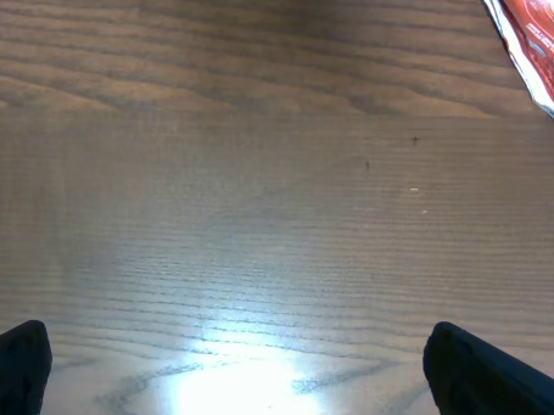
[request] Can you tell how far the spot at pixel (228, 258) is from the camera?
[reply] About 11.1 in
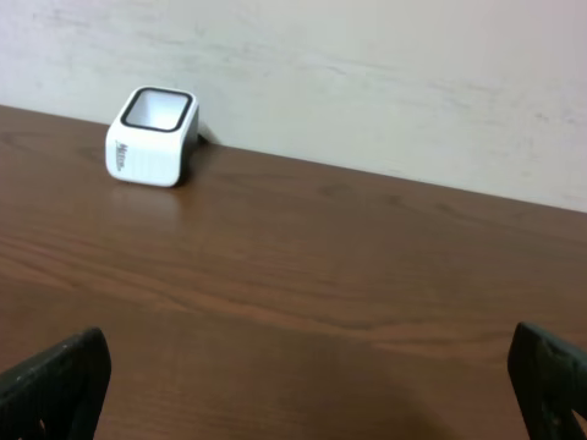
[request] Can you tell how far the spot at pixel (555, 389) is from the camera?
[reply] About 3.0 in
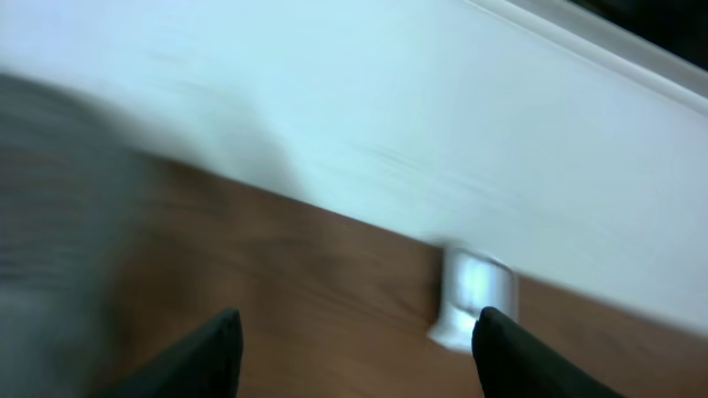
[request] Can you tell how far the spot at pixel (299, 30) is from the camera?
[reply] About 14.2 in
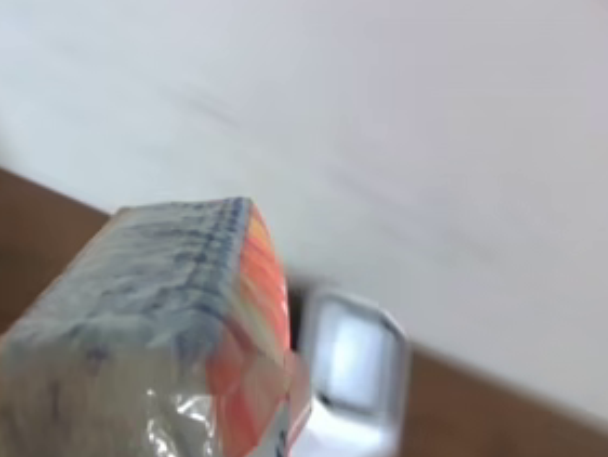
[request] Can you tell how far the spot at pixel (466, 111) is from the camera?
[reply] About 19.9 in
